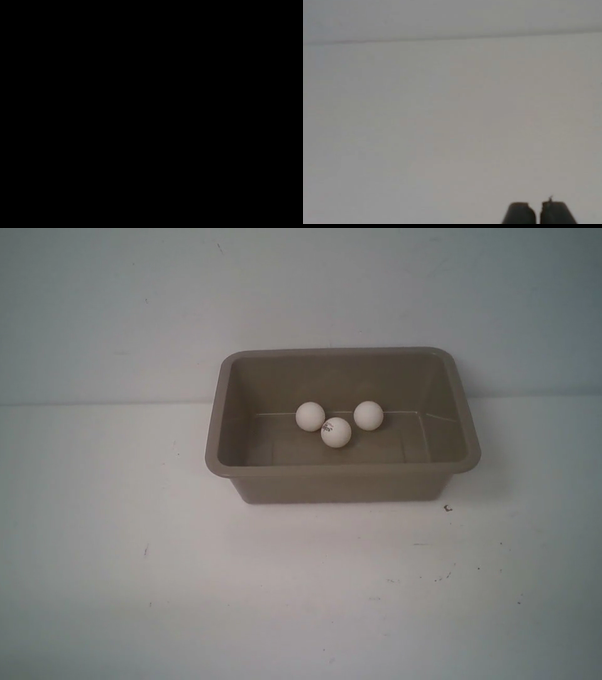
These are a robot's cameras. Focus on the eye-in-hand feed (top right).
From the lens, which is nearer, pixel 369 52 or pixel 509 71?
pixel 509 71

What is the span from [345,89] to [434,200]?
205 millimetres

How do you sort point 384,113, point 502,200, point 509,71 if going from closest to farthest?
point 502,200 < point 384,113 < point 509,71

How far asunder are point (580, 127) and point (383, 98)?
20.3cm

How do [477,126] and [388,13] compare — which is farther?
[388,13]

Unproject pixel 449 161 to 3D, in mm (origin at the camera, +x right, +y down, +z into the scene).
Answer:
(-3, 42, 396)

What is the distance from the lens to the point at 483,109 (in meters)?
0.46

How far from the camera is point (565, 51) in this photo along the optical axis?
1.756 feet

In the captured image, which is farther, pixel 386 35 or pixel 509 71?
pixel 386 35

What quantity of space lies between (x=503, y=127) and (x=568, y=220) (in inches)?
12.89

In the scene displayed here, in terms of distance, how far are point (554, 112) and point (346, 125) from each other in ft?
0.64

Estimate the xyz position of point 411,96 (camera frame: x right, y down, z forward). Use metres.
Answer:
(-0.041, -0.016, 0.491)

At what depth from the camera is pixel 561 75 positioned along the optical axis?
0.49m

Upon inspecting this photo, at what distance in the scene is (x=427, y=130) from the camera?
0.44 m

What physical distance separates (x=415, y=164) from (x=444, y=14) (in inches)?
9.55

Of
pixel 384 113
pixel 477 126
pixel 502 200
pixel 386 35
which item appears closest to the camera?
pixel 502 200

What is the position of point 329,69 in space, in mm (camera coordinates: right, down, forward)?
(-136, -48, 561)

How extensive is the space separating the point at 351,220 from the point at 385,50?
0.28 metres

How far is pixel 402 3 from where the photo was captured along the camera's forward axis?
0.58 meters

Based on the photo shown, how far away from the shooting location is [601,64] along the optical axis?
0.50 m

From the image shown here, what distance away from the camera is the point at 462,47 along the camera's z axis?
1.874 feet

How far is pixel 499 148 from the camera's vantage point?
40.3cm

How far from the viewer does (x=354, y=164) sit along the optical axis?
410mm
